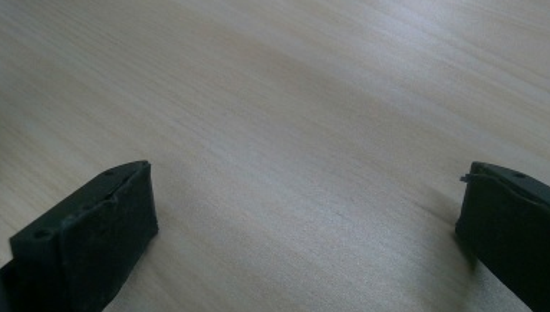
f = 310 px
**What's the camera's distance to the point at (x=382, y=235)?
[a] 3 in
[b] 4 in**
[b]

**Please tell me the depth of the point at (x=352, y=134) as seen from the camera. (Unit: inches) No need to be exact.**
4 in

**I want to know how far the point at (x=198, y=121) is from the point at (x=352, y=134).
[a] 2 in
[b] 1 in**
[a]

